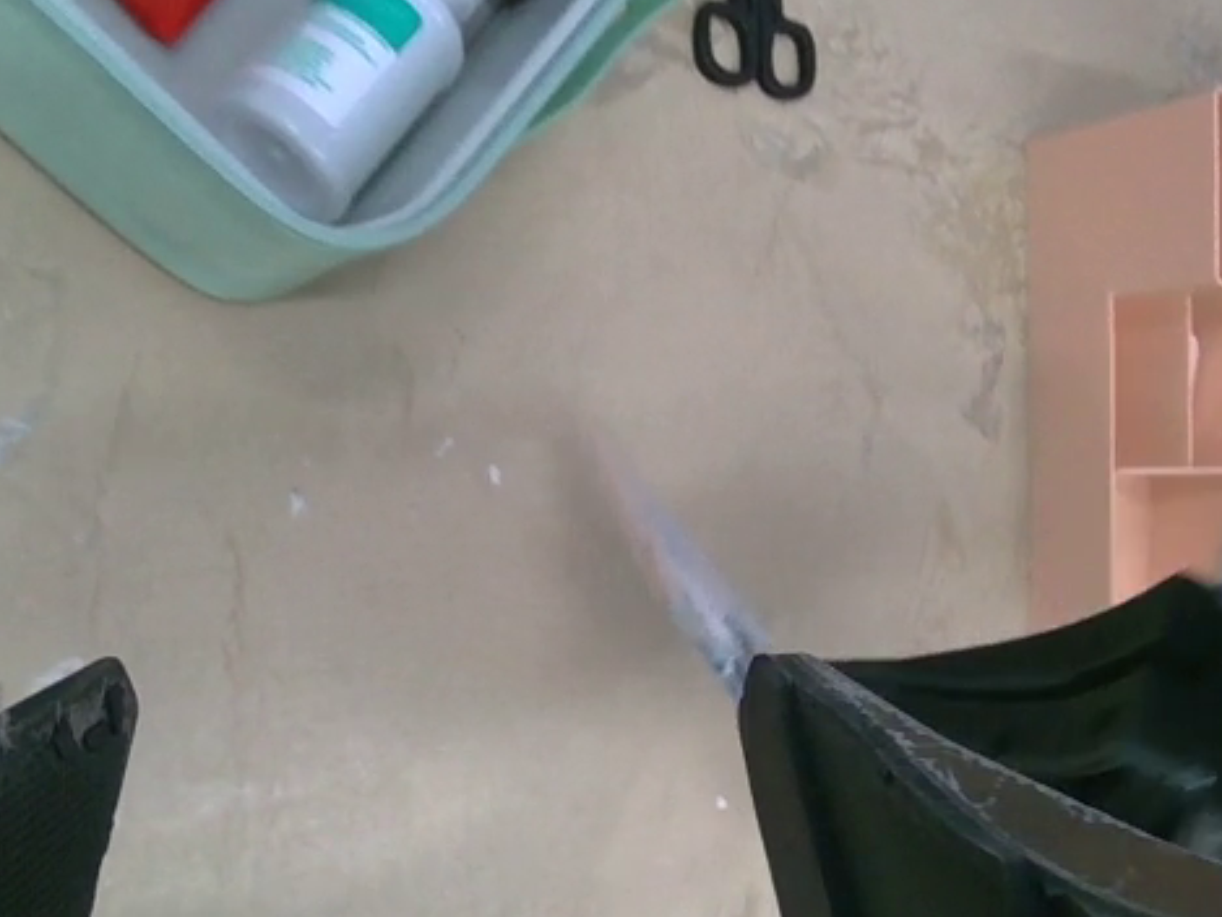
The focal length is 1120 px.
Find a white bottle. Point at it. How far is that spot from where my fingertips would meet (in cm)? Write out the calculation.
Where the fingertips would meet: at (458, 680), depth: about 14.8 cm
White bottle: at (326, 102), depth: about 29.0 cm
Ahead = object depth - fingertip depth = 29.0 - 14.8 = 14.2 cm
Right of the fingertips: about -4.2 cm
Down from the fingertips: about -12.5 cm
Distance = sqrt(ahead^2 + right^2 + down^2) = sqrt(14.2^2 + (-4.2)^2 + (-12.5)^2) = 19.4 cm
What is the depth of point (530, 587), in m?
0.390
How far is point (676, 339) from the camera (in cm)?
42.4
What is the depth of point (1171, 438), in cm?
51.1
